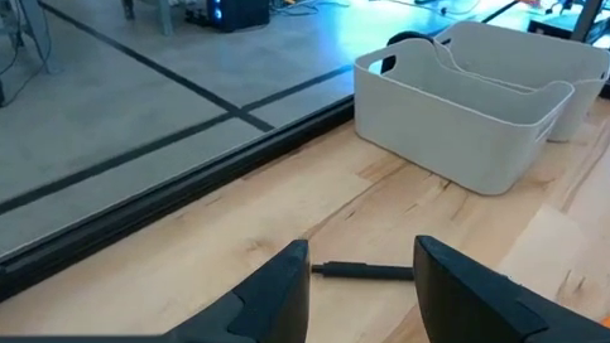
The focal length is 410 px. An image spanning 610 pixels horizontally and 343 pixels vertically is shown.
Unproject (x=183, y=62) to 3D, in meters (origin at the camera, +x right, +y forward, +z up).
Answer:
(-0.786, 2.718, 0.710)

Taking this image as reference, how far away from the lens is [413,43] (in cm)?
48.9

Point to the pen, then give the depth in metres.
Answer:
(363, 273), 0.294 metres

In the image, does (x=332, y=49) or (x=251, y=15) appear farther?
(x=251, y=15)

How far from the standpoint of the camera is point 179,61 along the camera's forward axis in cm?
273.6

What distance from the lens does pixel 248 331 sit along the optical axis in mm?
60

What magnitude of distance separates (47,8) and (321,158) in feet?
13.370

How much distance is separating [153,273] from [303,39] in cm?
302.7

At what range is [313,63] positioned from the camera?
276.1 centimetres

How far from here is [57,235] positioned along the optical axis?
0.299 meters

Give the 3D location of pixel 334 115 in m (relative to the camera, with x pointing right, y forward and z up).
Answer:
(0.034, 0.467, 0.064)

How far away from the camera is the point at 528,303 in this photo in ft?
0.216

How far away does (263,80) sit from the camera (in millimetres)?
2510

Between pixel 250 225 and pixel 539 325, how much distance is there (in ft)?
0.960

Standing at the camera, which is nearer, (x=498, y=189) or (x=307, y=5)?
(x=498, y=189)

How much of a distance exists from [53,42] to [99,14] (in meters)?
0.674

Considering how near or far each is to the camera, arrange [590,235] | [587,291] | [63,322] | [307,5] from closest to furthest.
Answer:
1. [63,322]
2. [587,291]
3. [590,235]
4. [307,5]

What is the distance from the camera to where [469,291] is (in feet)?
0.236
